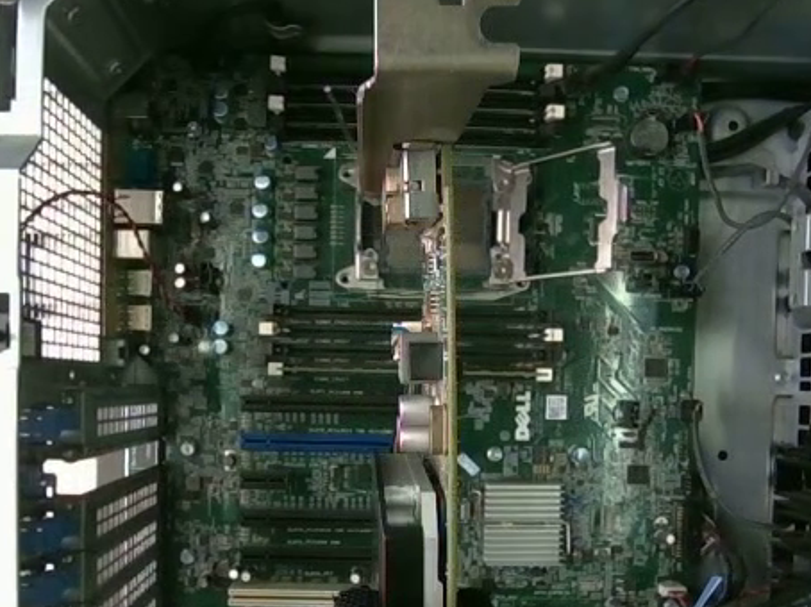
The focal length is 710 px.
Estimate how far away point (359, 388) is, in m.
0.377
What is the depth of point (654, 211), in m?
0.379
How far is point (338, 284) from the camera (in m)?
0.376
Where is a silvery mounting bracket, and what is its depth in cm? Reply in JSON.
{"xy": [436, 65], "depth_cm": 11.9}
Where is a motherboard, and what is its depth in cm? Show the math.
Pixel: (268, 327)
Edges: (139, 359), (692, 366)
Span in pixels = √((692 - 139)² + (366 - 359)²) = 553 px
Real span ≈ 29.8 cm
Depth = focal length · real span / span in pixels = 710 · 29.8 / 553 = 38.3 cm
